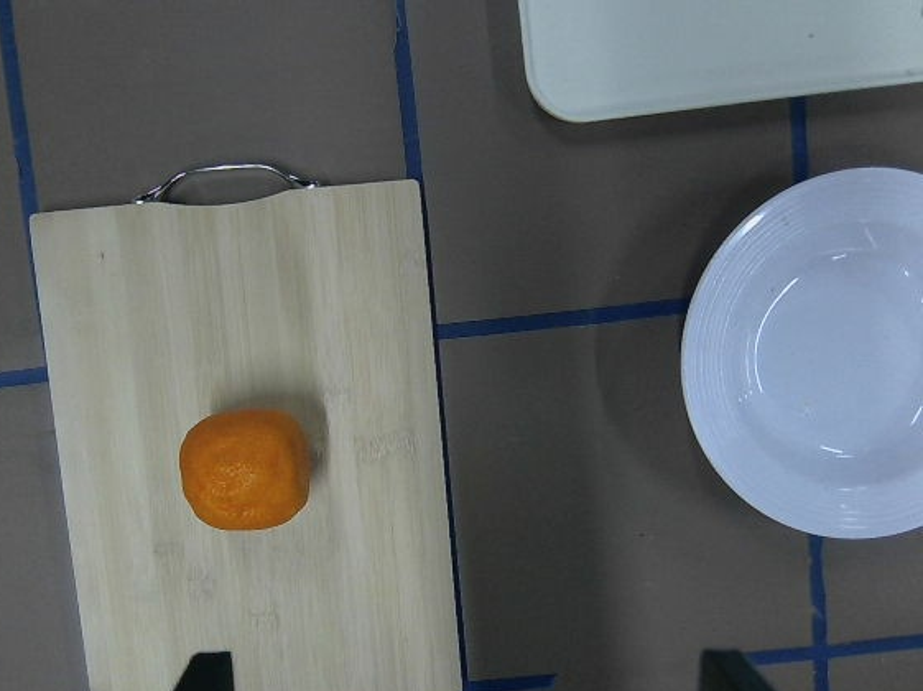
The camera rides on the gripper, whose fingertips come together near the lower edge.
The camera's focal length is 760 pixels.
Forward distance along the tool axis, fingertips to the plate at column 803, row 321? Measure in mm.

327 mm from the fingertips.

How far must the end effector travel sideways and vertically to aim directly at the plate at column 803, row 321? Measure in mm.

Needs 236 mm right and 69 mm up to point at the plate at column 803, row 321.

